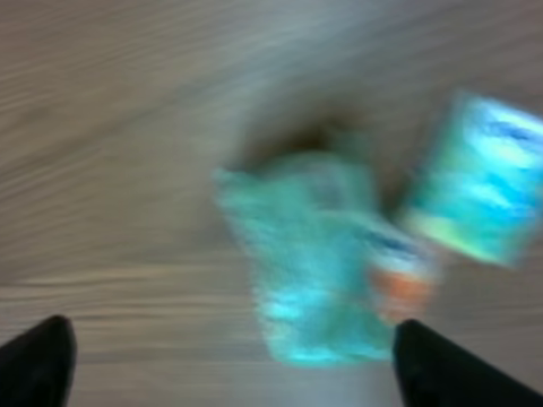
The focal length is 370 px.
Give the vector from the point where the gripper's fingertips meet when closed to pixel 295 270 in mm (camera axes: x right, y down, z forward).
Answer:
(21, 4, 116)

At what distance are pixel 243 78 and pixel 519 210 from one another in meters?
0.166

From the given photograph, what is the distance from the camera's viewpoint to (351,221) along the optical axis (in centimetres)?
19.9

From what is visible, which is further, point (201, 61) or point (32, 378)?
point (201, 61)

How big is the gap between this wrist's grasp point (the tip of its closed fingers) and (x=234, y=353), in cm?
19.6

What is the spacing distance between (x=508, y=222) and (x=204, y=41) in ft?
0.641

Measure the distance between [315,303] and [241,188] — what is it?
0.257 feet

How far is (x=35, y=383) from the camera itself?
7.2 centimetres

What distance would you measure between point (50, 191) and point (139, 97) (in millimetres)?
100

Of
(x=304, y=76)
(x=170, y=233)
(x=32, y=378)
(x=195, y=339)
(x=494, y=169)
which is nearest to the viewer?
(x=32, y=378)

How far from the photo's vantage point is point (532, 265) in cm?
23.2

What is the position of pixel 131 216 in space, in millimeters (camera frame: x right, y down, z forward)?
(-99, 9, 251)

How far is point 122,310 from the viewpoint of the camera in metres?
0.275

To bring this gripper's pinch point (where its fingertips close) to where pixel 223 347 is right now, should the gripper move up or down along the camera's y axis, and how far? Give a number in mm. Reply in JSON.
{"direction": "down", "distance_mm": 74}

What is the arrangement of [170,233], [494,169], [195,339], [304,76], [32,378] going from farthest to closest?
[195,339] > [170,233] > [304,76] > [494,169] > [32,378]

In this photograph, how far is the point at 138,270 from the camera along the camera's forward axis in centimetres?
26.3

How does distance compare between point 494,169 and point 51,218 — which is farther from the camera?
point 51,218

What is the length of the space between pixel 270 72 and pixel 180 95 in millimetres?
58

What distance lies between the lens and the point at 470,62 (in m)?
0.205

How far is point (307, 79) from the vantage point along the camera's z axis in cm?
21.5

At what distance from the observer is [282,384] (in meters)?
0.277

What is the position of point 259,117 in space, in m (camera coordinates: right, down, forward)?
(-0.008, -0.053, 0.224)

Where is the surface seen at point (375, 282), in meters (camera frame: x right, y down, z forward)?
(0.057, 0.044, 0.211)

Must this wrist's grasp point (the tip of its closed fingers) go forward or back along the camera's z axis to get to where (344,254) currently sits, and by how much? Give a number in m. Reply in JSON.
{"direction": "forward", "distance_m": 0.110}

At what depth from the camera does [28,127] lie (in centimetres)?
24.1

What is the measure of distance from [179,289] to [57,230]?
102 mm

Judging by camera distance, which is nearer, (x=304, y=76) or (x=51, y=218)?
(x=304, y=76)
